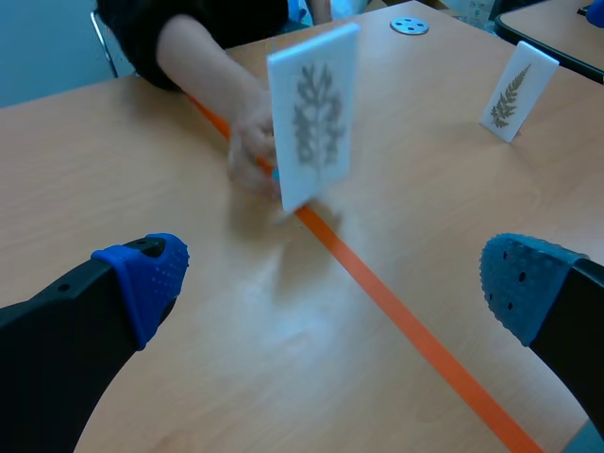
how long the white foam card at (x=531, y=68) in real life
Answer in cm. 12cm
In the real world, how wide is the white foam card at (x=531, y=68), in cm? 5cm
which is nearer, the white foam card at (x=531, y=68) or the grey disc the white foam card
